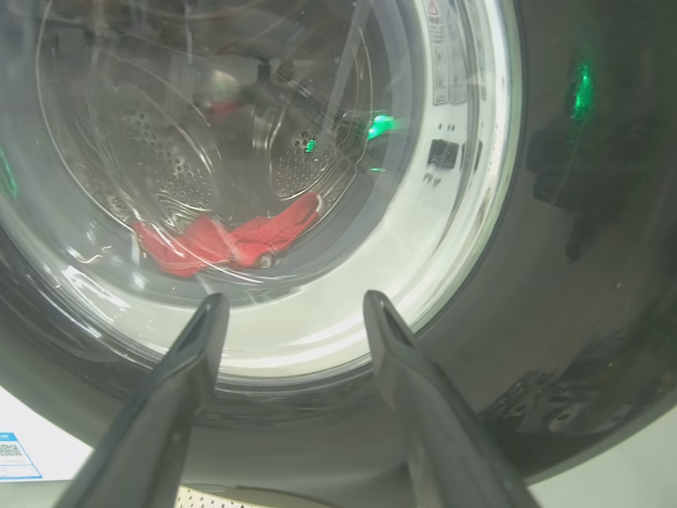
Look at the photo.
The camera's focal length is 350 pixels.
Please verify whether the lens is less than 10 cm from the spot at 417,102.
Nope
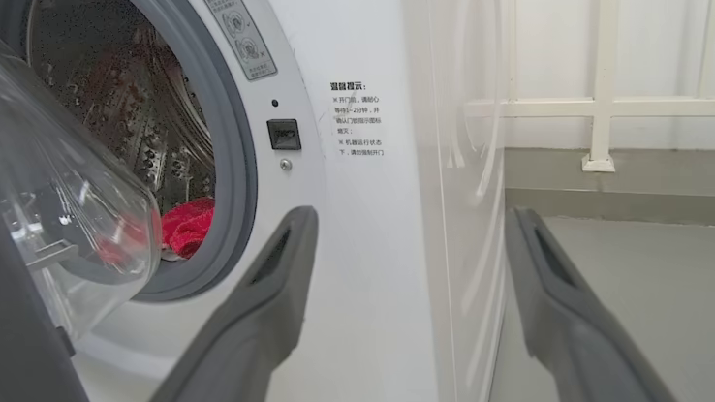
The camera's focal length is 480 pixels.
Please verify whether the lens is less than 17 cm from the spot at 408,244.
Nope
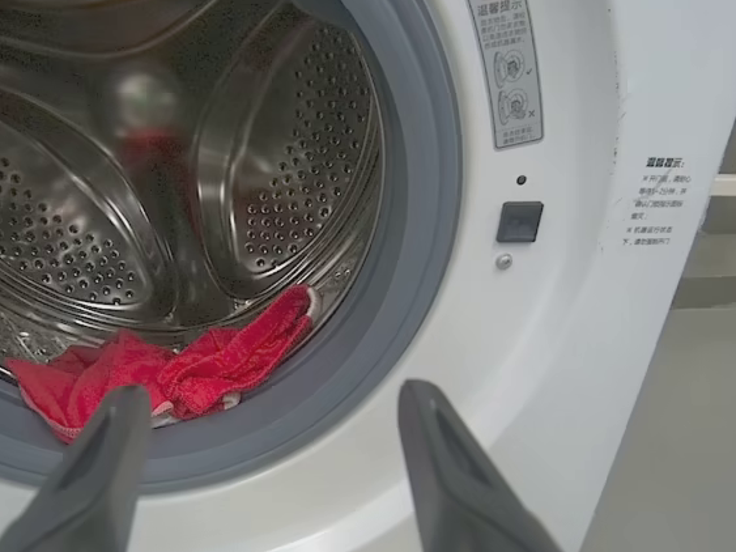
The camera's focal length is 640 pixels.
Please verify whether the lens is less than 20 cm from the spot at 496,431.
Nope
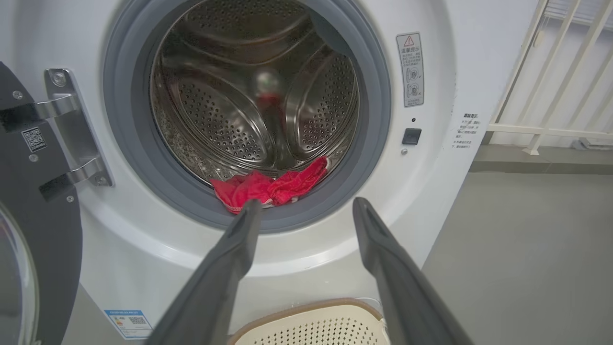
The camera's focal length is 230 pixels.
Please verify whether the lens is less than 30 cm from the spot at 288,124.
Nope
